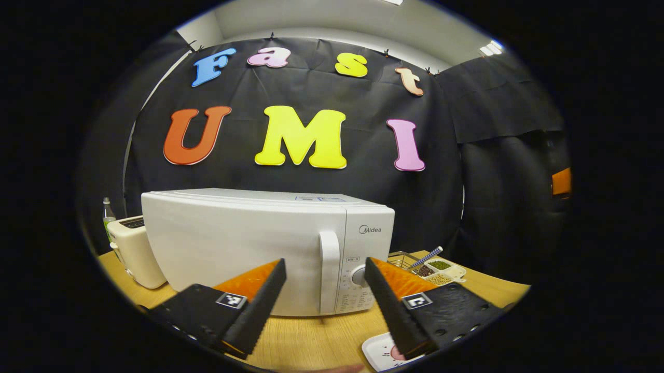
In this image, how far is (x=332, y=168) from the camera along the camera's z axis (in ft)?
2.034

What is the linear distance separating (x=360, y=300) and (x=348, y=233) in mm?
148

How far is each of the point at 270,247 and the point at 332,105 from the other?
67.6cm

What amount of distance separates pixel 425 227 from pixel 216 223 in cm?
79.0

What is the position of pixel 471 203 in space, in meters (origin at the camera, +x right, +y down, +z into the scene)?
(0.781, 0.087, 0.657)

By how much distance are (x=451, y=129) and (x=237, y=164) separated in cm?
112.8

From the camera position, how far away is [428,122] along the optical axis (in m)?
0.718

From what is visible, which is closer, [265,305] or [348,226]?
[265,305]

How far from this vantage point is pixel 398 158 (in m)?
0.662

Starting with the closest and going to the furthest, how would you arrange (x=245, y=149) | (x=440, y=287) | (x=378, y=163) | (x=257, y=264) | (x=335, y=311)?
(x=440, y=287), (x=257, y=264), (x=335, y=311), (x=245, y=149), (x=378, y=163)

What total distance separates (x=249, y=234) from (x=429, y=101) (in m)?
1.119

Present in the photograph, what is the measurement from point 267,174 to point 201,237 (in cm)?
43.7

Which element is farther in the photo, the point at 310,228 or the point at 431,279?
the point at 431,279

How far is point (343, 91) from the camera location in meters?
0.645

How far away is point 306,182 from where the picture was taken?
596mm

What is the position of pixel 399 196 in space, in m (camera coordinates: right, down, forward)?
(0.295, 0.032, 0.651)

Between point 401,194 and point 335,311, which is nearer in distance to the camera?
point 335,311

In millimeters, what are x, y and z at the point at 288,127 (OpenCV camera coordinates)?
(-158, -273, 591)

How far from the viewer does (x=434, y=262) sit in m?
0.377

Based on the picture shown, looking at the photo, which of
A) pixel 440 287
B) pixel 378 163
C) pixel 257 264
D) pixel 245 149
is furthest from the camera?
pixel 378 163

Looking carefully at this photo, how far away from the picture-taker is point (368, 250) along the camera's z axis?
202 millimetres

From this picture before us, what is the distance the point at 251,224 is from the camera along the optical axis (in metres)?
0.165

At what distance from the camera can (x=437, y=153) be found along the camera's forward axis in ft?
2.324
